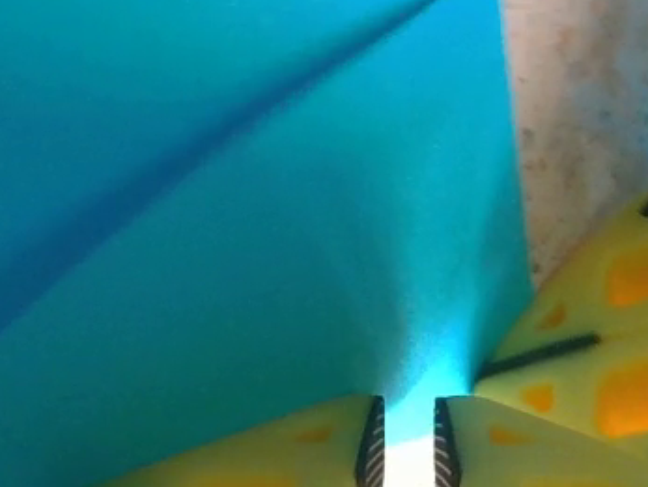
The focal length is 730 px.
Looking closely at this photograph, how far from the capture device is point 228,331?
2.89 inches

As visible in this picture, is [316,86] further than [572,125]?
No

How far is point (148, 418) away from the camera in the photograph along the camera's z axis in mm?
72

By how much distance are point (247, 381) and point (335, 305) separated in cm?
1.2

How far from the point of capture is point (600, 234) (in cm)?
11.5

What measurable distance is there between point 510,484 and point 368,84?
0.040 metres

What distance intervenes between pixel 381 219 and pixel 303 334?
15 mm

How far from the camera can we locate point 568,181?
107mm

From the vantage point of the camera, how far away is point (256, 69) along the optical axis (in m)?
0.062

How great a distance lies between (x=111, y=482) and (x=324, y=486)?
0.019 m

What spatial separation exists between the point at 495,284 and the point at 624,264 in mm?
20

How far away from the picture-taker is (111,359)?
0.066 meters

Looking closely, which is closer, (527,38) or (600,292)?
(527,38)

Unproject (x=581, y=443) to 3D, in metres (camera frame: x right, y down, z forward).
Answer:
(0.026, 0.020, 0.074)

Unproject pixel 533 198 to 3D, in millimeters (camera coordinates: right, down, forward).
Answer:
(30, -6, 103)

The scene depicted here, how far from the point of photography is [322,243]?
76mm

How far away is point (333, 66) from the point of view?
2.63 inches

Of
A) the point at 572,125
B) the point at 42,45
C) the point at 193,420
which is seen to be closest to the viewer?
the point at 42,45

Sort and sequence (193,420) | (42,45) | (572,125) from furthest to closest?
(572,125) → (193,420) → (42,45)

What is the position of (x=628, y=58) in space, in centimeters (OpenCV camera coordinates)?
(4.5, -2.7, 10.1)

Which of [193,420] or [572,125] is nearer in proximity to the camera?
[193,420]

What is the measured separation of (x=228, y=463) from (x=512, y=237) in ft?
0.169

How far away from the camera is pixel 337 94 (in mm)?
69
